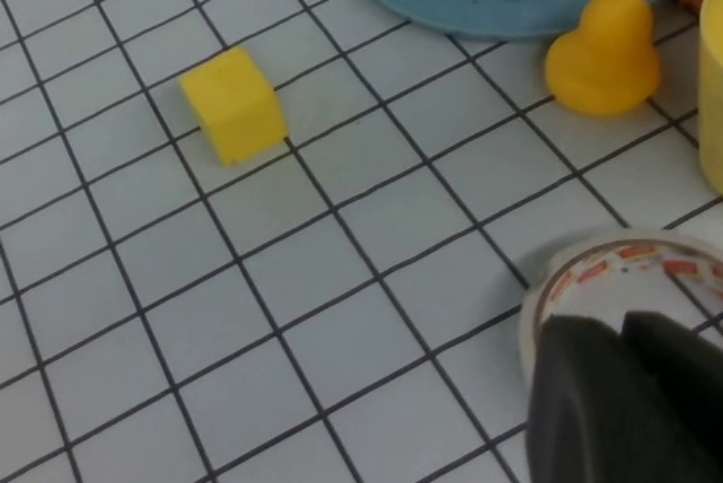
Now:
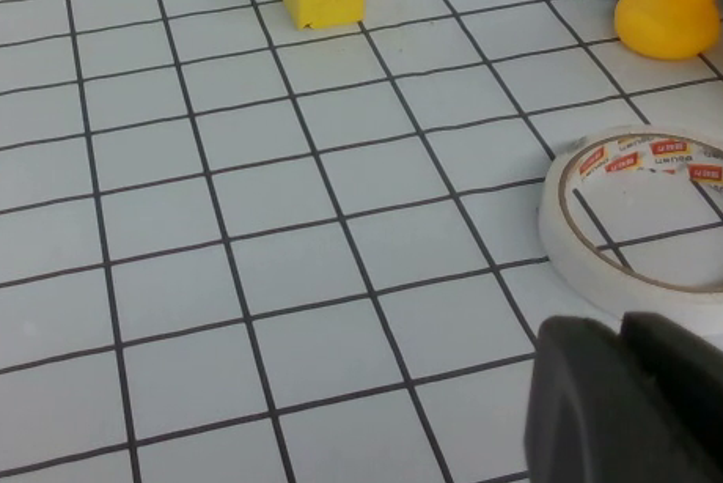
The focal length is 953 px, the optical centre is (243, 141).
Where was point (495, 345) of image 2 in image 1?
out of view
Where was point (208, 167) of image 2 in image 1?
[172, 378]
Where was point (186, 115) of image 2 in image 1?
[135, 313]
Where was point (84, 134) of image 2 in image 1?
[37, 367]
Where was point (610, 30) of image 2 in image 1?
[544, 86]
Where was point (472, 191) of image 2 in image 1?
[447, 344]
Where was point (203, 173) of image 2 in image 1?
[170, 389]
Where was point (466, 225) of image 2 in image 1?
[450, 394]
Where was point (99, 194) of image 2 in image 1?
[70, 446]
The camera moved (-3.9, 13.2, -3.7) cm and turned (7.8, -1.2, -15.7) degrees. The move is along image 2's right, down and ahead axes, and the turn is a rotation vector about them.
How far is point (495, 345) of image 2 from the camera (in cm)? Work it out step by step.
Same point in image 1: out of view, so can't triangulate
Depth ≈ 34.8 cm
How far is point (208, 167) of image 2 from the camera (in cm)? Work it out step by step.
Same point in image 1: (172, 378)
Lens distortion: small
Corrected for the turn = (172, 378) rotated by (-7.8, 1.2, 15.7) degrees = (107, 492)
Parallax in y = 492 - 167 = 325 px
Pixels from centre = 492 - 141 = 351 px
Depth = (focal length × move down - pixels from centre × move ahead) / parallax = (953 × 13.2 - 351 × (-3.7)) / 325 = (12579.6 - (-1298.7)) / 325 = 13878.3 / 325 = 42.7 cm
